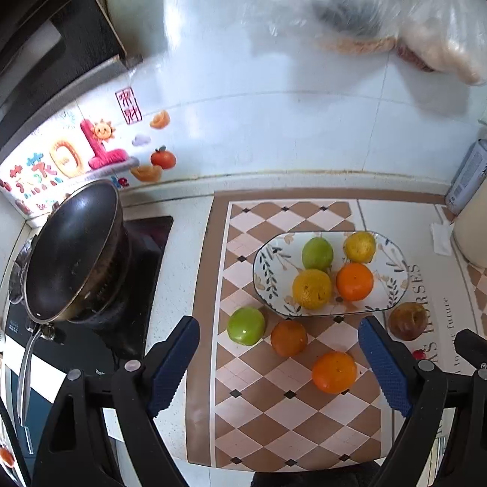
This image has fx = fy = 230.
If the orange at (335, 369) slides left in the image, does the sideways gap between it and the green fruit at (245, 323) get smaller?
Answer:
yes
To slide the orange at (335, 369) toward the centre of the photo, which side of it should I push, right or left?
Answer:
right
